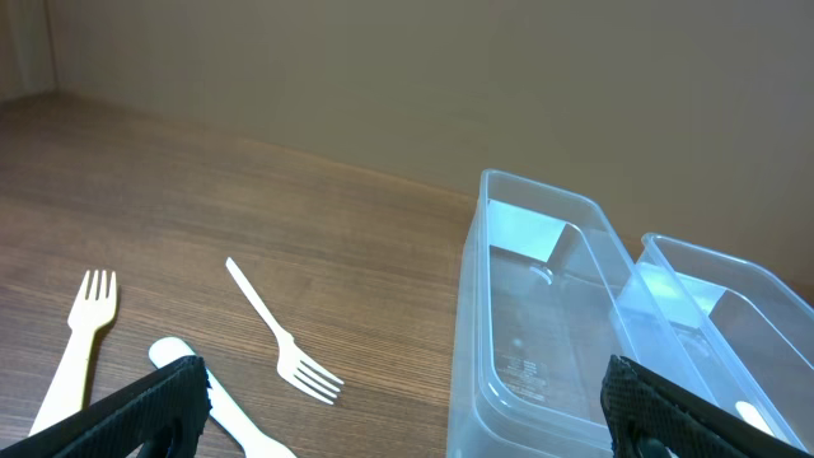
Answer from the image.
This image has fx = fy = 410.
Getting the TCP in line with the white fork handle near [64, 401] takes 193 millimeters left and 116 millimeters down.
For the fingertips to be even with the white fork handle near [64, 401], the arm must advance 93 millimeters.
